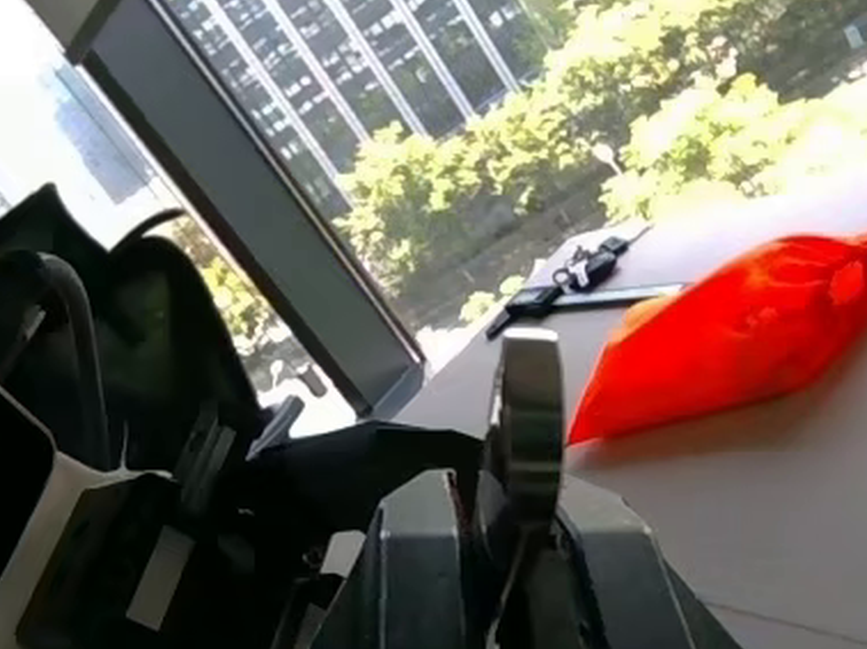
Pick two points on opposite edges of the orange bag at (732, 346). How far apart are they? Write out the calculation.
Actual span ≈ 8.2 cm
Edge pixels: (708, 273), (751, 404)
Apparent span = sqrt((751 - 708)^2 + (404 - 273)^2) = 138 px
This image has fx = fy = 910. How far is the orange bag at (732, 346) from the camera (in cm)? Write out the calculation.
Depth = focal length * actual span / apparent span = 910 * 8.2 / 138 = 54.1 cm
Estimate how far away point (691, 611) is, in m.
0.071
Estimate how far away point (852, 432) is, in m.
0.461
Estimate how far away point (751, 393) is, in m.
0.520
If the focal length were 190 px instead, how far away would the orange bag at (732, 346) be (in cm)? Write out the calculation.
Depth = focal length * actual span / apparent span = 190 * 8.2 / 138 = 11.3 cm
